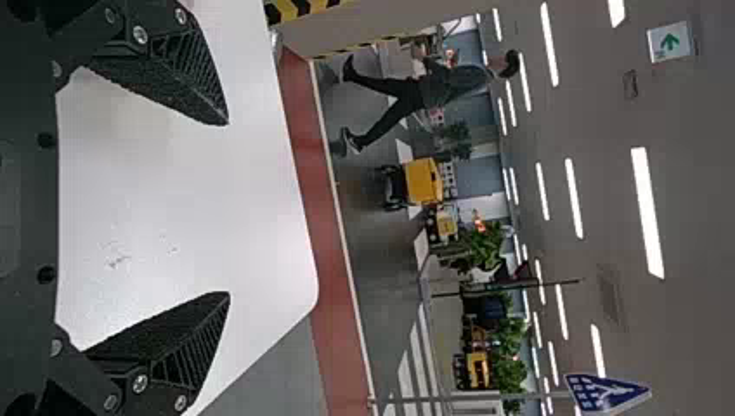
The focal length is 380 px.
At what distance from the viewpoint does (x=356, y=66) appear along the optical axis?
4691 mm

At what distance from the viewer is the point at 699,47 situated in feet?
8.192

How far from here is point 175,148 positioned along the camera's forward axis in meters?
0.337

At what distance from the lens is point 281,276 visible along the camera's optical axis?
0.473 metres

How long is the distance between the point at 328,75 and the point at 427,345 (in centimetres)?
442.9

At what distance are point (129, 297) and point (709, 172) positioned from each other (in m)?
3.459

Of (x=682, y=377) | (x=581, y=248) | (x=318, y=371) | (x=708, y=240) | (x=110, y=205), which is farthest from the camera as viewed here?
(x=581, y=248)

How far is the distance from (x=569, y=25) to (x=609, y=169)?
2005 millimetres

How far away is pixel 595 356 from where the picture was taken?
6114 millimetres

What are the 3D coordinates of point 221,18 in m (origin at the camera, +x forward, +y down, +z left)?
(0.441, -0.222, 0.180)

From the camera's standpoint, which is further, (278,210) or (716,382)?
(716,382)

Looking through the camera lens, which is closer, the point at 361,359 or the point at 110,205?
the point at 110,205

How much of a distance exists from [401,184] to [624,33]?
277.9 cm

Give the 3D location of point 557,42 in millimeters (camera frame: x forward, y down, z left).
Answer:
(5486, -2409, -2703)

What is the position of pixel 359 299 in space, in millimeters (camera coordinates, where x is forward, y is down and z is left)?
(3359, 827, 121)

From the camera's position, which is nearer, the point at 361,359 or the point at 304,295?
the point at 304,295

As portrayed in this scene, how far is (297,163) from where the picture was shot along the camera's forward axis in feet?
8.449

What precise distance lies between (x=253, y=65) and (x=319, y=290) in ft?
7.344

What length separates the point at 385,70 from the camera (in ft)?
21.873

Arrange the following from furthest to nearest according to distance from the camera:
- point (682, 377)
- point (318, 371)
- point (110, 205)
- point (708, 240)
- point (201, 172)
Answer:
point (682, 377) > point (708, 240) > point (318, 371) > point (201, 172) > point (110, 205)

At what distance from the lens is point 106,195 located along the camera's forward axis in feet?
0.867

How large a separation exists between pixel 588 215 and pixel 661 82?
281.3 centimetres

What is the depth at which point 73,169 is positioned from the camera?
0.246 meters
